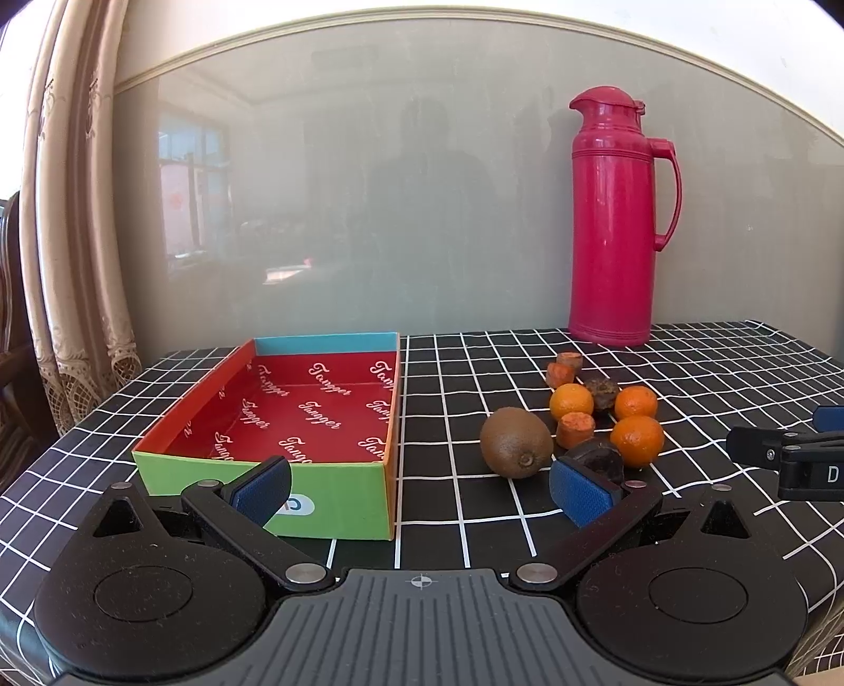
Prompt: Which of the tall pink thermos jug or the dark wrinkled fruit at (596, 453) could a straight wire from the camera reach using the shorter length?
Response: The dark wrinkled fruit.

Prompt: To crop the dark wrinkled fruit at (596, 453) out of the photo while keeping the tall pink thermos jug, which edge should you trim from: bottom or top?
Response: Bottom.

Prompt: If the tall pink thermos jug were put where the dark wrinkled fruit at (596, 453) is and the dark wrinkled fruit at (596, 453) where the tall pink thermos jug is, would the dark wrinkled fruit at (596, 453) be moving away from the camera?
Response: Yes.

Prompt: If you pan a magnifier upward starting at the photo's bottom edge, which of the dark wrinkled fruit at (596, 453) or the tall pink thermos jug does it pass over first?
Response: The dark wrinkled fruit.

